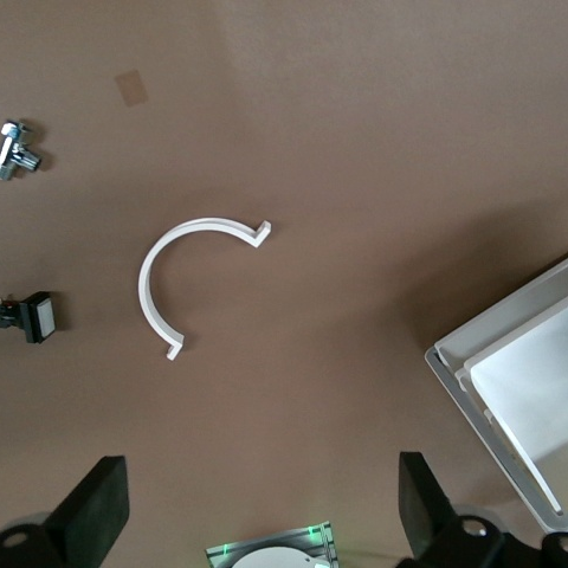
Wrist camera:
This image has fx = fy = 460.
Work out how far the white curved strip at x=213, y=224 is from the camera's viewpoint. Give it in m. 0.492 m
For the tool to point directly at the white curved strip at x=213, y=224, does it move up or down in the camera picture? up
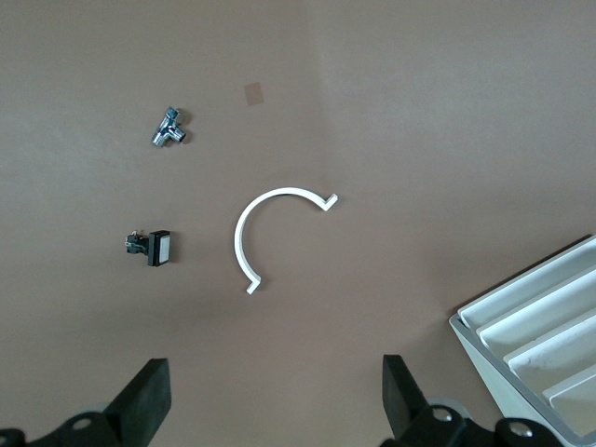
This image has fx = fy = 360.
Work out how far the white curved strip at x=323, y=204 is from the camera's viewpoint. Give it in m. 0.531 m
For the tool to point directly at the white curved strip at x=323, y=204, does it move up or down in the camera picture? up
